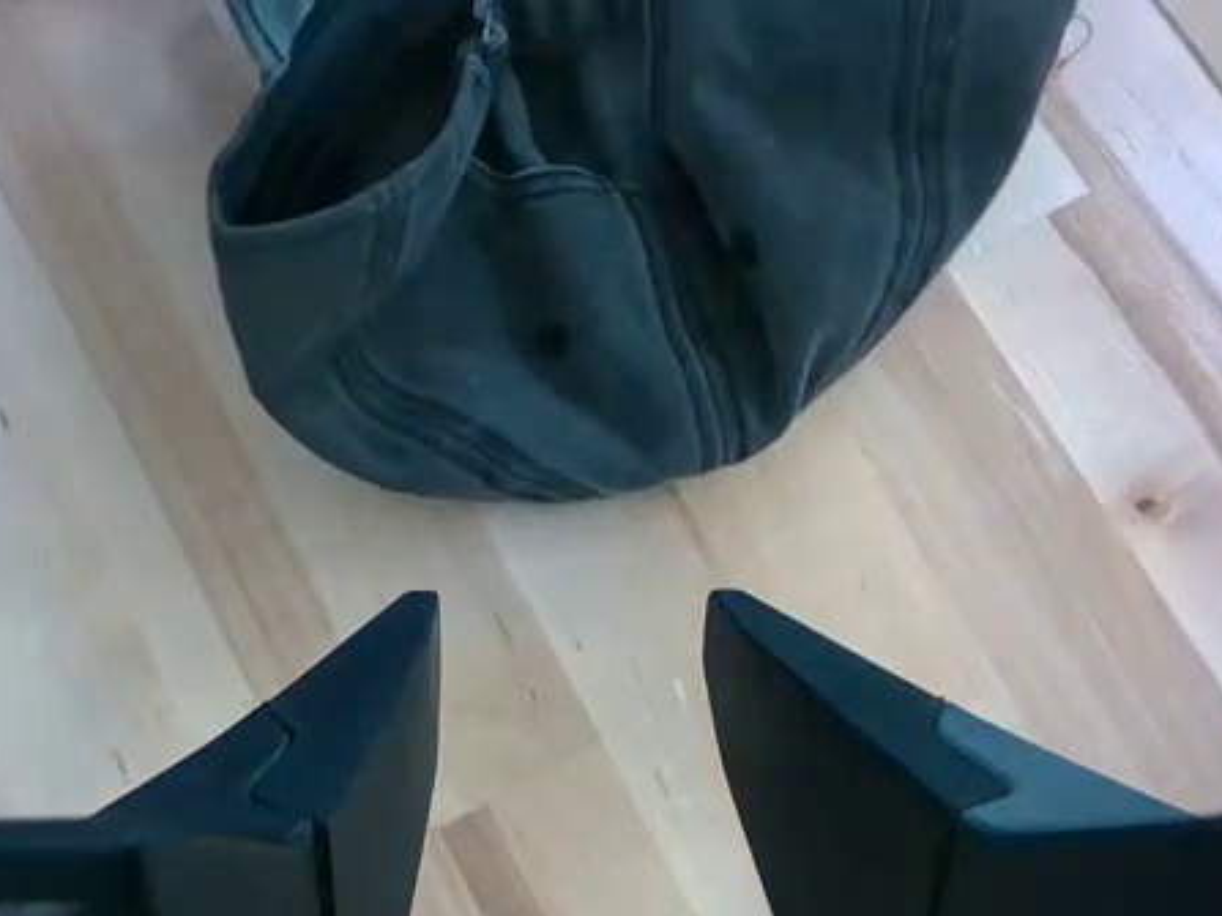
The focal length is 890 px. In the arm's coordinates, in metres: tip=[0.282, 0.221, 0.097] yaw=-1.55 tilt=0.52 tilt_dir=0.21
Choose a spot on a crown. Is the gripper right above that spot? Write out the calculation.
Crown: pixel (649, 247)
Where the gripper would land: (600, 637)
Error right in the picture ≈ 0.013 m
Error up in the picture ≈ 0.090 m
Picture right, in the arm's axes = (cos(yaw), sin(yaw)) = (cos(-1.55), sin(-1.55)) = (0.021, -1.000)
Picture up, in the arm's axes = (-sin(yaw), cos(yaw)) = (1.000, 0.021)
Move = error right × picture right + error up × picture up = 0.013 × (0.021, -1.000) + 0.090 × (1.000, 0.021) = (0.090, -0.011) m
Goal = tip + move = (0.282, 0.221) + (0.090, -0.011) = (0.372, 0.210) m
Distance to move = √(0.090² + (-0.011)²) = 0.091 m
Lined up (within 0.02 m)? 0.091 ≥ 0.02, so no
